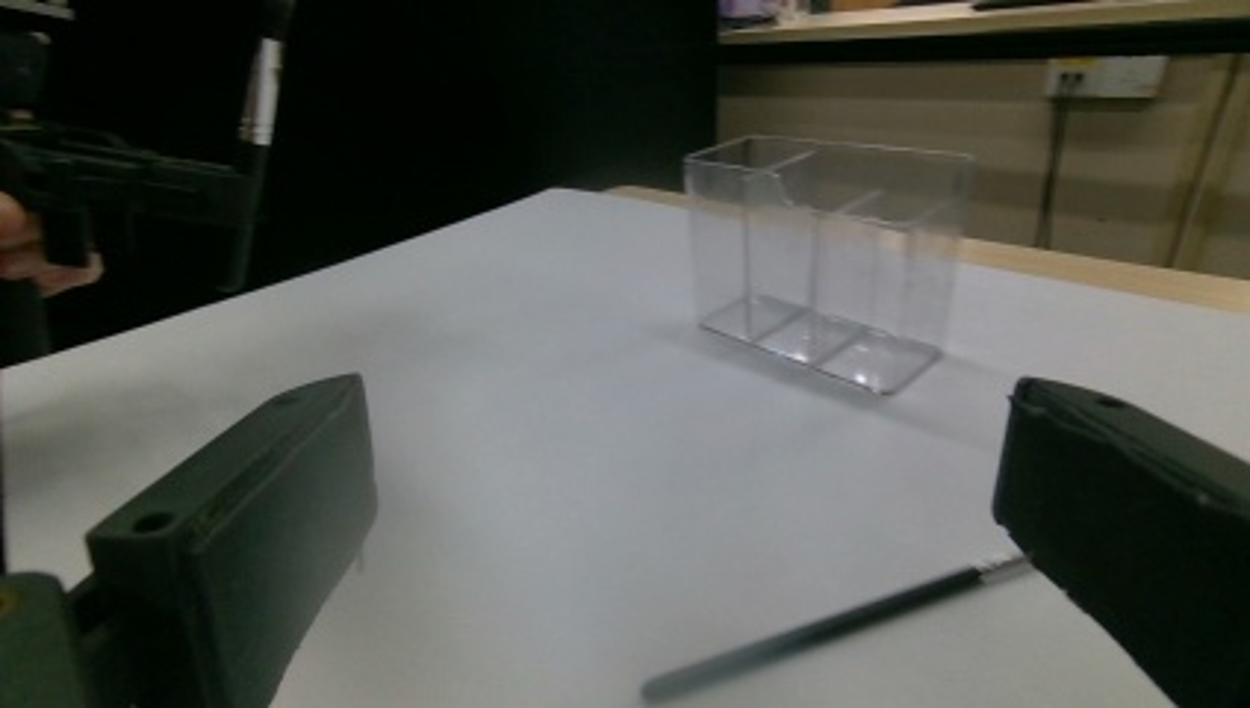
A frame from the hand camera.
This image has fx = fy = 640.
Input: I'm curious how wide the organizer is. Tell me briefly.
Output: roughly 5.1in
Input: the depth at the organizer? Tell me briefly.
Output: It's about 11.2in away.
